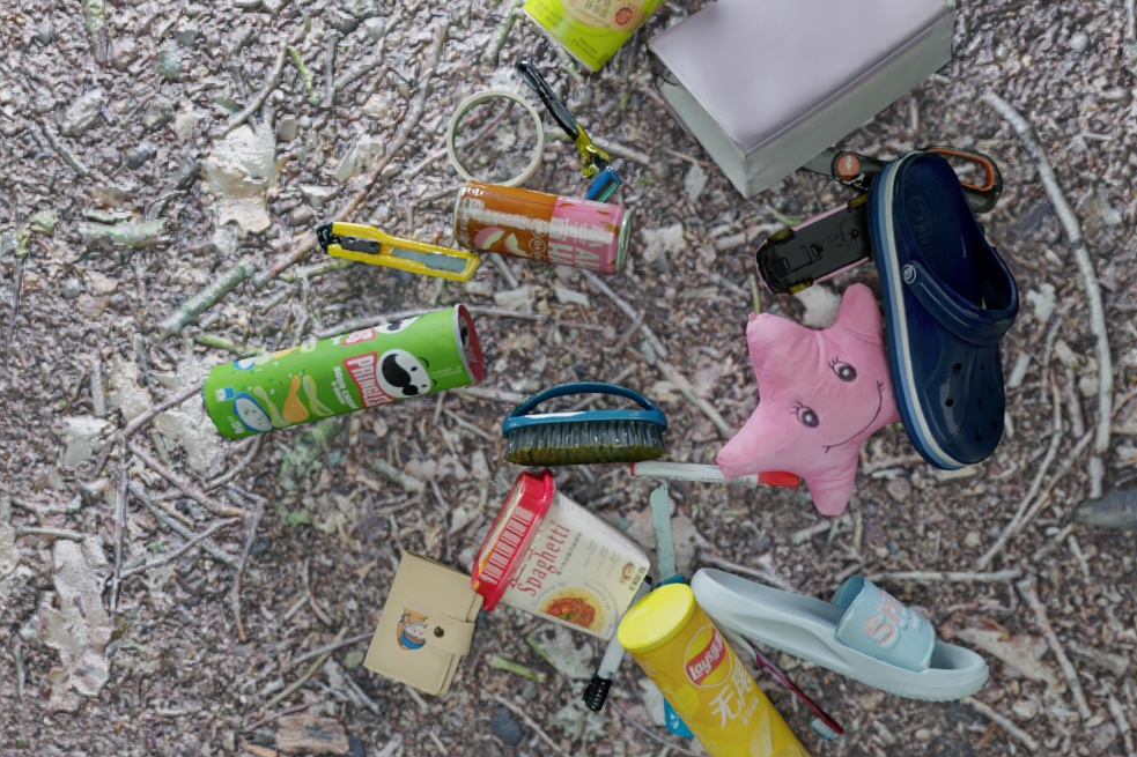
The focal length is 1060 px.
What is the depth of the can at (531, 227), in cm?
90.3
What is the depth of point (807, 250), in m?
0.868
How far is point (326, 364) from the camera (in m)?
0.889
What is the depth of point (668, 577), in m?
0.922
